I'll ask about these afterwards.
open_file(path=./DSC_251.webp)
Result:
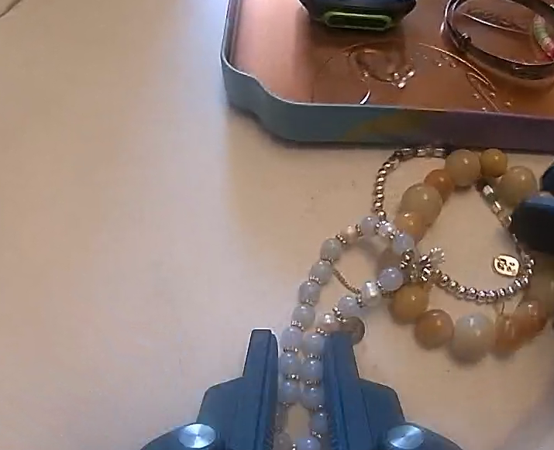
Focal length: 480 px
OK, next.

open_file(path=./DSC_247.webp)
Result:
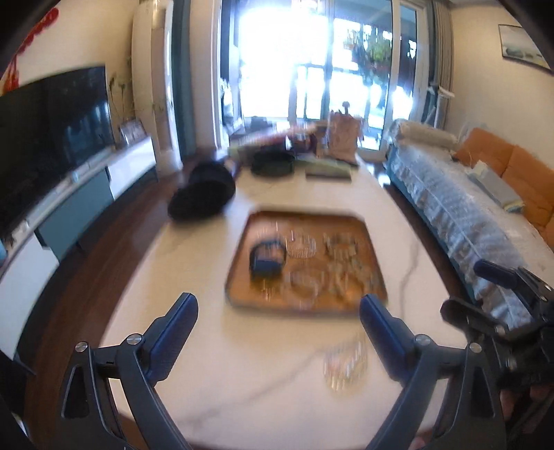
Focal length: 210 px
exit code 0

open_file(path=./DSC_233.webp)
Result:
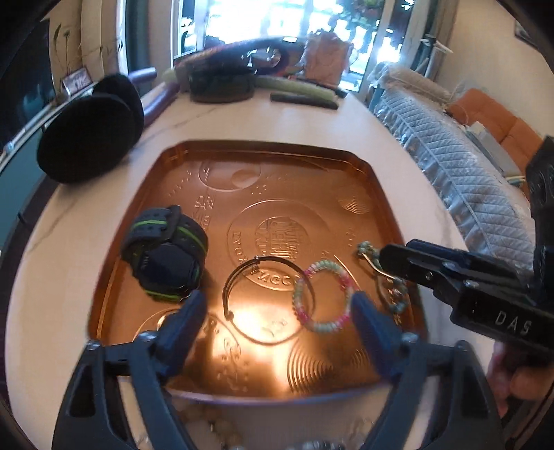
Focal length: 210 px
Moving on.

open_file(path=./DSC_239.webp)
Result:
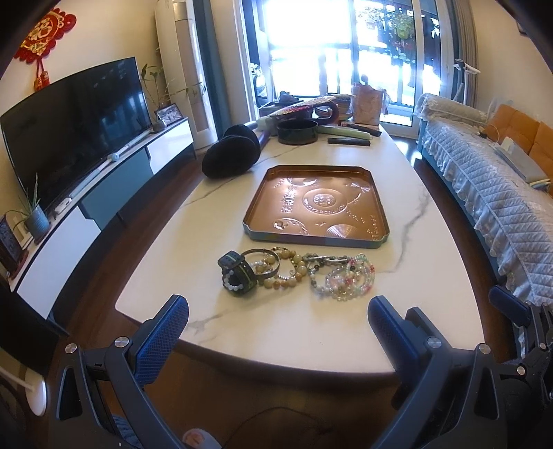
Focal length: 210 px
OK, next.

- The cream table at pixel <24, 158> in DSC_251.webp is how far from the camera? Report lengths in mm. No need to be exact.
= 171
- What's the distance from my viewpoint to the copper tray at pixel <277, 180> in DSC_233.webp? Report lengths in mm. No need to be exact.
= 226
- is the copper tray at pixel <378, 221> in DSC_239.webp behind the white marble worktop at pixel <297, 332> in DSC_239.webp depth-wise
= yes
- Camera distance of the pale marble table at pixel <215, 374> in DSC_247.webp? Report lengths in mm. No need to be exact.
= 217
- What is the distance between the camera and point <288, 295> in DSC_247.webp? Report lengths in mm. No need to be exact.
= 317
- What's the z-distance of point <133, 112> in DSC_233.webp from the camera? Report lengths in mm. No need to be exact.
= 176
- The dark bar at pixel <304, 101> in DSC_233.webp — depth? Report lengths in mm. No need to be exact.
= 388
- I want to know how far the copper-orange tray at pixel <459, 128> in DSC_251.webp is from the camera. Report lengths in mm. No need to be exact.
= 157
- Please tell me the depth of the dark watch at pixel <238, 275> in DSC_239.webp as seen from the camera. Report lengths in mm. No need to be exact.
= 253
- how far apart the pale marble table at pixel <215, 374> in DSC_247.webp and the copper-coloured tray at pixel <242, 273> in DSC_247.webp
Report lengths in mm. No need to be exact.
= 173
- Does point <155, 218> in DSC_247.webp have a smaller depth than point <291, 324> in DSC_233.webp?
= no
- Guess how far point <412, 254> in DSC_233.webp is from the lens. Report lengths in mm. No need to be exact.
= 112
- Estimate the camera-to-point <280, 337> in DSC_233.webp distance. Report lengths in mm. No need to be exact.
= 132
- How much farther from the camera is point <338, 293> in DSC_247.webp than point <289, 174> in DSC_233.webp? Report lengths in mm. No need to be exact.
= 87
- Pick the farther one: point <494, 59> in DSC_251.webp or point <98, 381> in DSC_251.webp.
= point <494, 59> in DSC_251.webp
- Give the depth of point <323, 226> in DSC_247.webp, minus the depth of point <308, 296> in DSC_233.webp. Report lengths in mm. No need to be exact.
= 302
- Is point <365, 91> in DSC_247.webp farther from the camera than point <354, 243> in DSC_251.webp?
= yes
